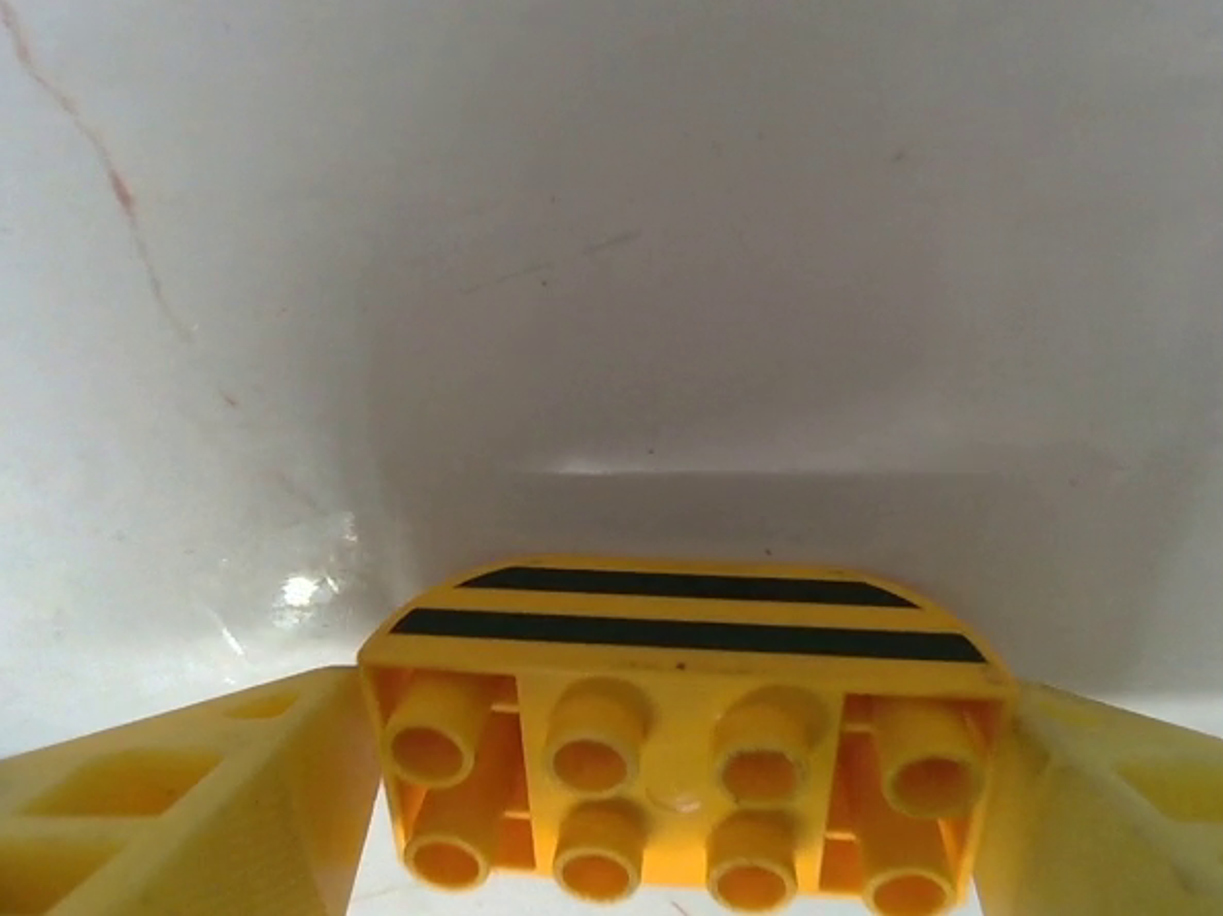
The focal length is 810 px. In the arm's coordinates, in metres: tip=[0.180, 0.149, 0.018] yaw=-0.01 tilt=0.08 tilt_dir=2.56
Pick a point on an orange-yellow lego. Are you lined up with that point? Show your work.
Orange-yellow lego: at (757, 735)
Going straight down, the gripper lands at: (667, 710)
Error right in the picture ~ 0.009 m
Error up in the picture ~ 0.011 m (measured in the arm's xy plane; from this camera angle, the point appears below the landing spot)
Picture right, in the arm's axes = (cos(yaw), sin(yaw)) = (cos(-0.01), sin(-0.01)) = (1.000, -0.010)
Picture up, in the arm's axes = (-sin(yaw), cos(yaw)) = (0.010, 1.000)
Move = error right * picture right + error up * picture up = 0.009 * (1.000, -0.010) + 0.011 * (0.010, 1.000) = (0.009, 0.011) m
Goal = tip + move = (0.180, 0.149) + (0.009, 0.011) = (0.189, 0.160) m
Distance to move = sqrt(0.009**2 + 0.011**2) = 0.014 m
Lined up (within 0.02 m)? 0.014 < 0.02, so yes
